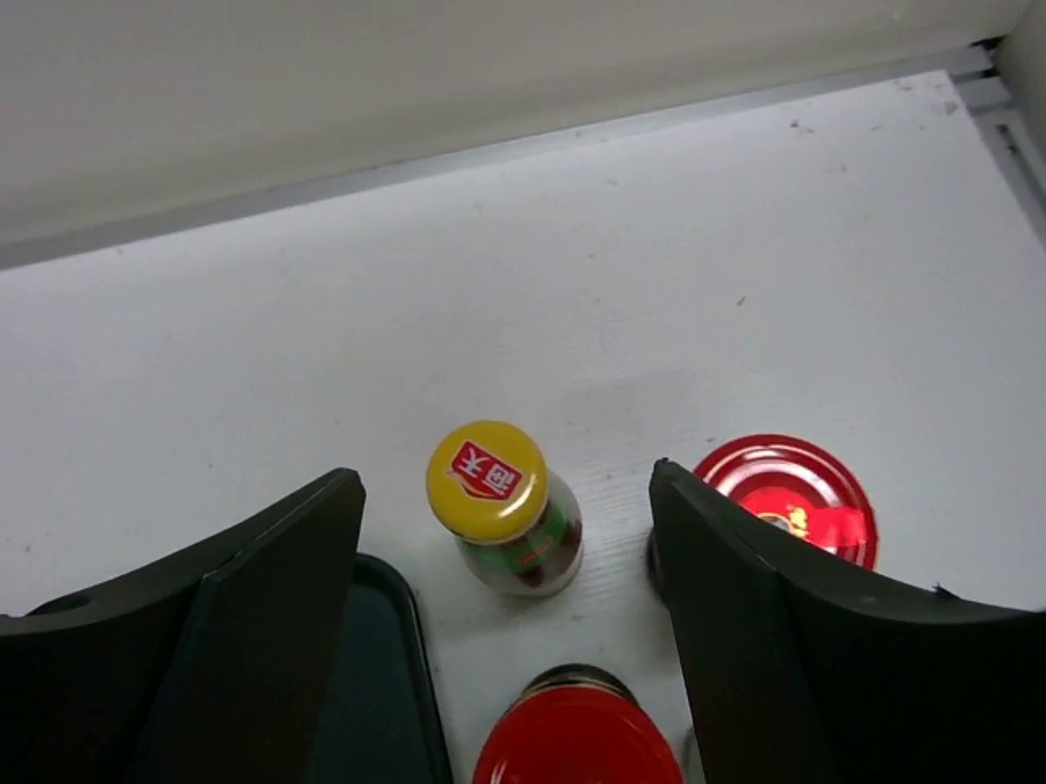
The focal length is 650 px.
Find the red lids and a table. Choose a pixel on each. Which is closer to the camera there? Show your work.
Red lids: pixel (785, 498), depth ≈ 21.8 cm
Table: pixel (492, 245), depth ≈ 41.7 cm
Comparison: 21.8 < 41.7
Closer to the camera: red lids
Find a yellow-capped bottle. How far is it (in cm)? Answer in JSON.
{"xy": [496, 489], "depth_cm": 17.2}
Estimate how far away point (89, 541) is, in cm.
37.1
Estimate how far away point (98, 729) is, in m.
0.06
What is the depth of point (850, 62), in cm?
44.5
